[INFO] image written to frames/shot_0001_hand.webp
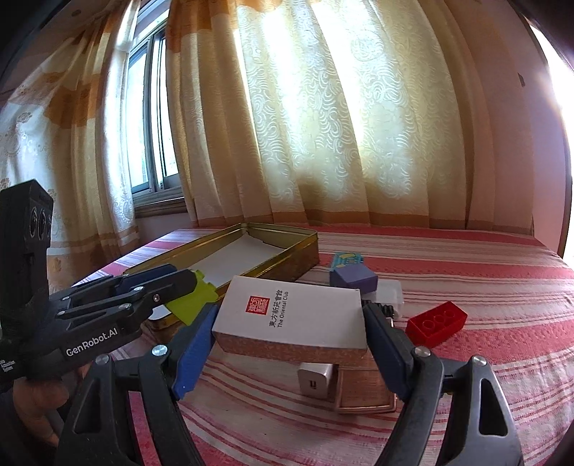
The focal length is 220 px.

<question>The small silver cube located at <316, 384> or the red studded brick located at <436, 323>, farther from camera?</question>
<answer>red studded brick</answer>
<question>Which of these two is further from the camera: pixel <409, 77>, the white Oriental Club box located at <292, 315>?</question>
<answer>pixel <409, 77></answer>
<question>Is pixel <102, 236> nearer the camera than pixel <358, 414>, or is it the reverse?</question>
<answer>pixel <358, 414></answer>
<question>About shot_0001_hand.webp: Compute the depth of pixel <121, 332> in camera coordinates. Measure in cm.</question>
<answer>7.8</answer>
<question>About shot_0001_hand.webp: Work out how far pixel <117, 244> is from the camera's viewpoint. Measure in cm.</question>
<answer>80.2</answer>
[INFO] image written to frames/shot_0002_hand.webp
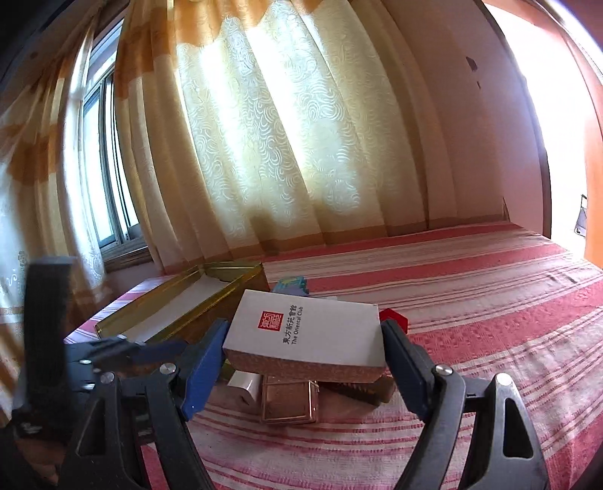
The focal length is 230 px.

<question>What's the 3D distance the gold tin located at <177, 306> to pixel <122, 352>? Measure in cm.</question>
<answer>26.7</answer>
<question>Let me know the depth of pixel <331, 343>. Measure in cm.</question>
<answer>10.1</answer>
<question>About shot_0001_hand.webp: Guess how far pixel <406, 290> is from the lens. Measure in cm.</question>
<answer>25.9</answer>
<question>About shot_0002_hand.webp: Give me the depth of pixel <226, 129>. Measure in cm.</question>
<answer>52.5</answer>
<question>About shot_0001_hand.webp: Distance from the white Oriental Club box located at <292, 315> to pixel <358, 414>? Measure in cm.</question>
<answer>10.2</answer>
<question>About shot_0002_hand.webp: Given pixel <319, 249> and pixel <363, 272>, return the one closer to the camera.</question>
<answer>pixel <363, 272></answer>
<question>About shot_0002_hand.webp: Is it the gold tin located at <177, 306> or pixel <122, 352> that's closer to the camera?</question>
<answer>pixel <122, 352></answer>
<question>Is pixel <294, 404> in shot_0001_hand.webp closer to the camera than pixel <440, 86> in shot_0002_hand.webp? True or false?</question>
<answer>true</answer>
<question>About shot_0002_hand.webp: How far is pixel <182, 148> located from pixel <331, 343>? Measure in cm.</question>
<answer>61.9</answer>
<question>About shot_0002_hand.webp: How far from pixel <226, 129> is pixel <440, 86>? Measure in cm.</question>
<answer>55.2</answer>
